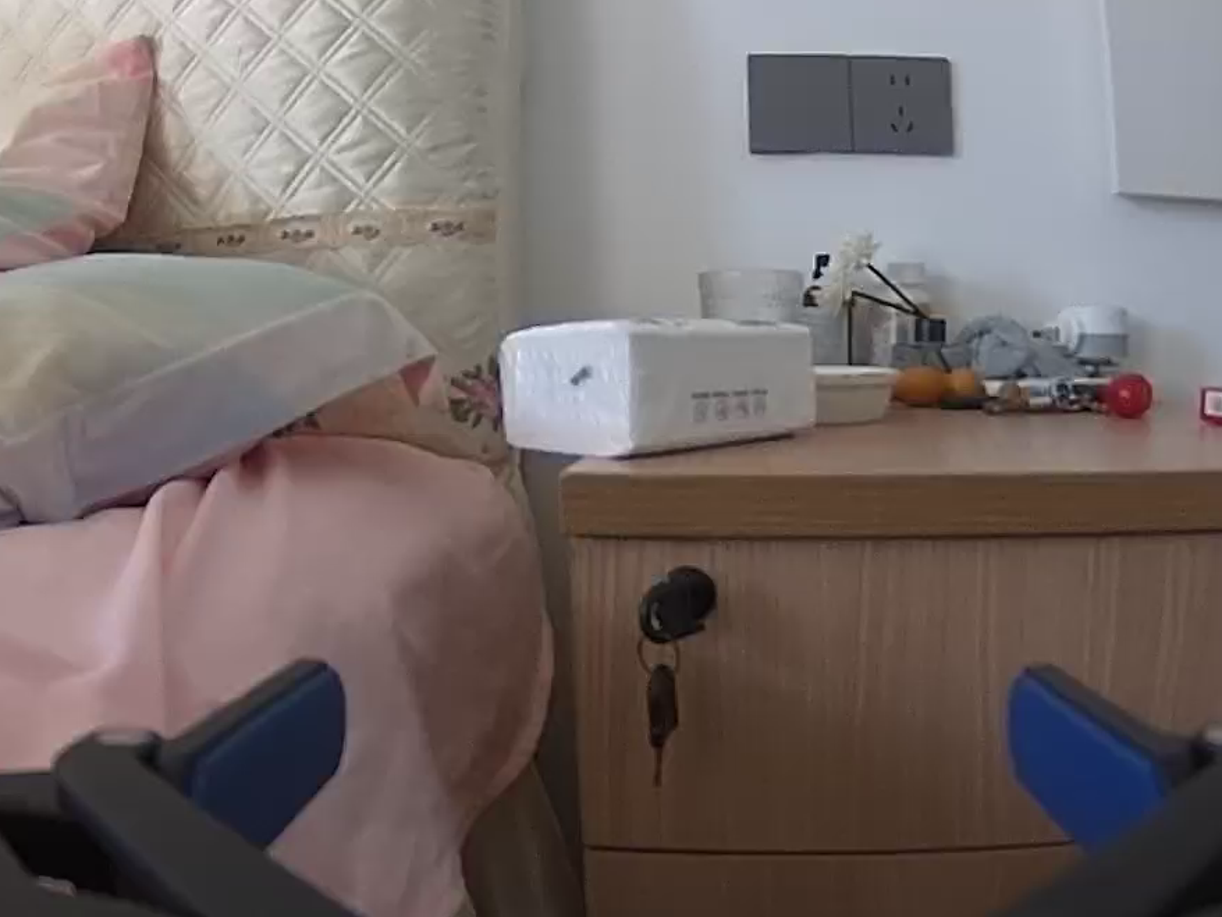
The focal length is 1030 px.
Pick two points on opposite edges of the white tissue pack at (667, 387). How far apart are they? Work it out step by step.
Actual span ≈ 15.6 cm
Edges: (503, 387), (813, 387)
Apparent span = 813 - 503 = 310 px
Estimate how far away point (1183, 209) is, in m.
0.812
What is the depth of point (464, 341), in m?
0.724
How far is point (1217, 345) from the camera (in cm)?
82.4
